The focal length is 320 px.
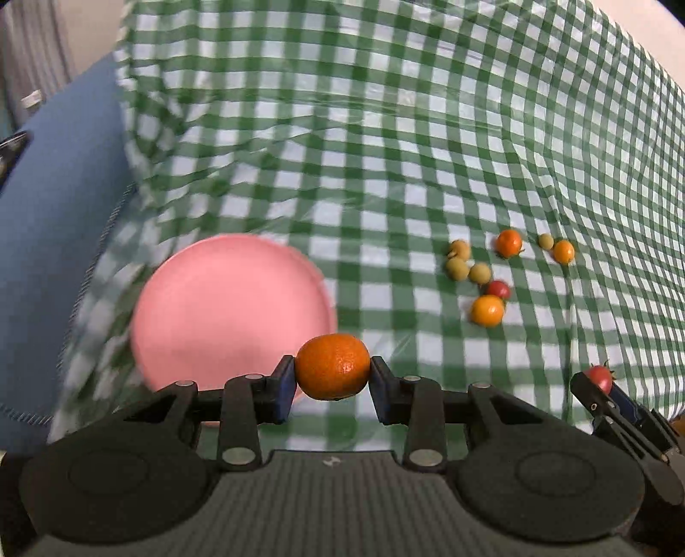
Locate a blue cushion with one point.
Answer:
[55,240]

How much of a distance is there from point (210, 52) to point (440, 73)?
41.0 cm

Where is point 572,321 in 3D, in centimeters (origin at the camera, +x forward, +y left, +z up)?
(35.7, -33.8, -5.1)

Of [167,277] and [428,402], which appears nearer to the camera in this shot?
[428,402]

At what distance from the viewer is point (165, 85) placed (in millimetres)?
360

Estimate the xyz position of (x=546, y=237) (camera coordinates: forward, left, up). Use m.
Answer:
(0.430, -0.346, 0.079)

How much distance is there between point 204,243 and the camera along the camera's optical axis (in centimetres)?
32.3

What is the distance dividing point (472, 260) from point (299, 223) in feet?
0.76

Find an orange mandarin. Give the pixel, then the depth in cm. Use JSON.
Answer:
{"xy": [332, 367], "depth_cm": 12.5}

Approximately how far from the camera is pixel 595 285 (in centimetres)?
40.6

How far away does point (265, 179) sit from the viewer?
41.4 centimetres

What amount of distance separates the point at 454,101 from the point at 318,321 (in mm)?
492

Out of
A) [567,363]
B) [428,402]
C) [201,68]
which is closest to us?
[428,402]

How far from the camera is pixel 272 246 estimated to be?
1.108ft

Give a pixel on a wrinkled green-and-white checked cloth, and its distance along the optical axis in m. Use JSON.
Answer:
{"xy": [385, 150], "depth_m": 0.478}

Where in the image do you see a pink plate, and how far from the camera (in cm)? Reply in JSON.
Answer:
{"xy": [222, 313], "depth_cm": 30.8}

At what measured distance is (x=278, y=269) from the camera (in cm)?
33.6

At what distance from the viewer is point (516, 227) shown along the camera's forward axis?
44.5cm

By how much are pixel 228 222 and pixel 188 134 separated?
18.9cm

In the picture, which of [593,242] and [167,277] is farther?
[593,242]

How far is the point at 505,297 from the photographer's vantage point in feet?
1.16
